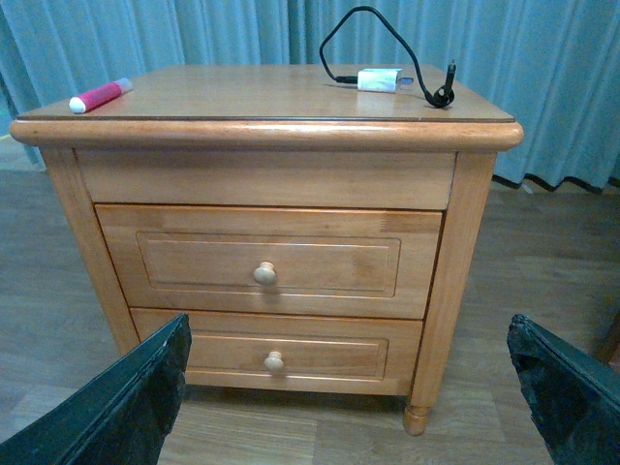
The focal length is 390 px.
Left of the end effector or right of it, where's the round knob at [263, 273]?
left

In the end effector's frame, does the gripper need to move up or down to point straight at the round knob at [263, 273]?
down

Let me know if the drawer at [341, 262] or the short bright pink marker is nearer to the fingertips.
drawer

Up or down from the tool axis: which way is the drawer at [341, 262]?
down

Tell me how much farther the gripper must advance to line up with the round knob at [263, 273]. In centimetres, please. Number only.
27.0

